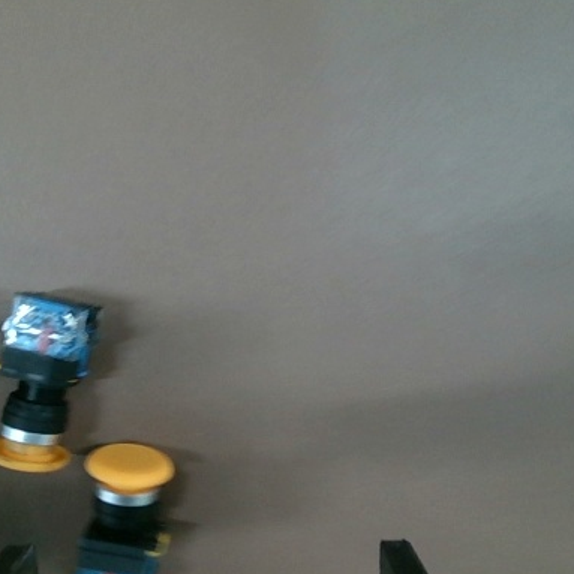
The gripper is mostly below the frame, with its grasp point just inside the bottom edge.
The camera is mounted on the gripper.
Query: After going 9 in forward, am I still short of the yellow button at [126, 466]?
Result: no
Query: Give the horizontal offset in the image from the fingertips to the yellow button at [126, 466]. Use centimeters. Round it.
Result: For the yellow button at [126, 466]: 4 cm left.
